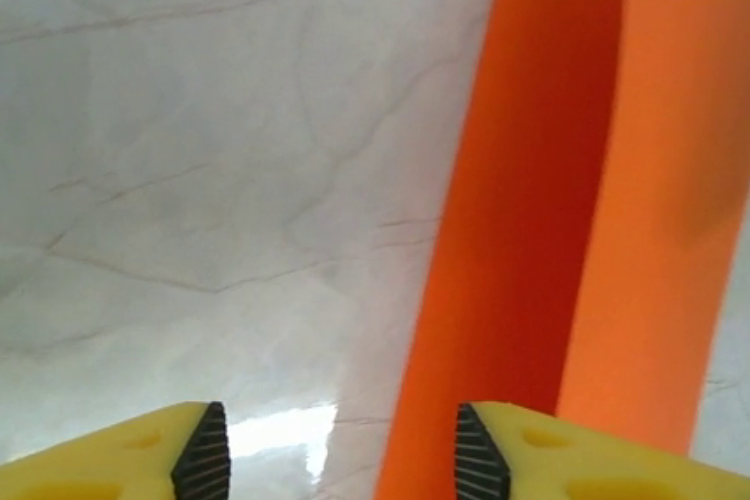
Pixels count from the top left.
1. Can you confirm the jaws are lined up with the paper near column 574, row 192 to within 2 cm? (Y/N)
N
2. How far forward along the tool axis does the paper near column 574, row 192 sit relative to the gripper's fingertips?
7.9 cm along the approach axis.
